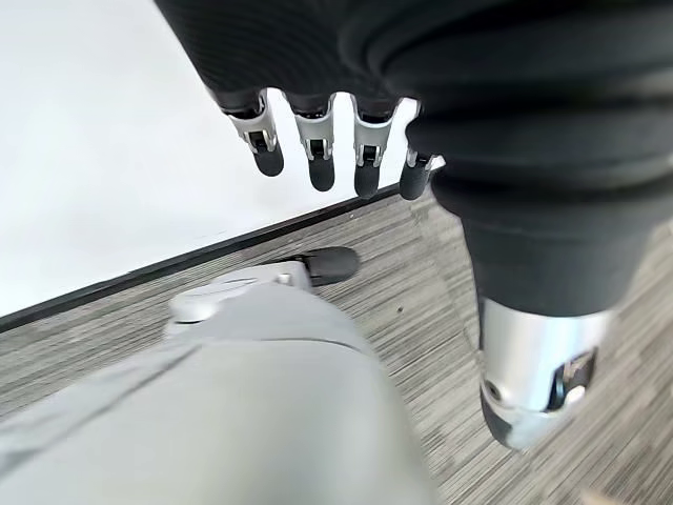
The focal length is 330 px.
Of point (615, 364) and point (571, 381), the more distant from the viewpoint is point (615, 364).
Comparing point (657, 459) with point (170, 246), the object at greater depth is point (657, 459).
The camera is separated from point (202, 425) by nine centimetres.
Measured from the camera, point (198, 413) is ten centimetres away.
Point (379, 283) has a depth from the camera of sixty-nine centimetres.
